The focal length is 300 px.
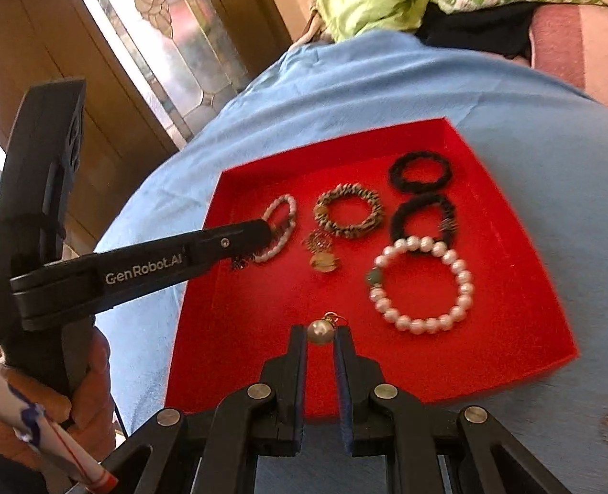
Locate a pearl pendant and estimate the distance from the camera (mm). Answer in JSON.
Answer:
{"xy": [320, 331], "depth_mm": 122}

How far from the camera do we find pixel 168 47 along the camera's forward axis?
0.69 metres

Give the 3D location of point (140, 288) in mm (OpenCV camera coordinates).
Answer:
(-59, 14, 93)

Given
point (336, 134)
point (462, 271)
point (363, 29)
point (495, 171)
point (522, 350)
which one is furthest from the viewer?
point (363, 29)

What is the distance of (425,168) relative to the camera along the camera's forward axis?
0.819 ft

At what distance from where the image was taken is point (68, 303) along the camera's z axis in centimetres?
7.3

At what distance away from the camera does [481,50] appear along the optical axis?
39.0cm

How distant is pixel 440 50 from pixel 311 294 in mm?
489

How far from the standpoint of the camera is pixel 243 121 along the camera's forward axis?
42.5cm

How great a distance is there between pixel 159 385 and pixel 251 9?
44.68 inches

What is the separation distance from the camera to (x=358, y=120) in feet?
1.10

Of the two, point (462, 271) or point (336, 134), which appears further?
point (336, 134)

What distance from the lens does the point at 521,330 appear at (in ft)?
0.45

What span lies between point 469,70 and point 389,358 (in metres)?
0.44

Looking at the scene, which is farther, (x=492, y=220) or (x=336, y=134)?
(x=336, y=134)

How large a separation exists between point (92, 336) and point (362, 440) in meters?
0.12

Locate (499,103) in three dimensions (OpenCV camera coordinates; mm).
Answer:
(254, -194, 290)

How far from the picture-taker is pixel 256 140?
37.4cm
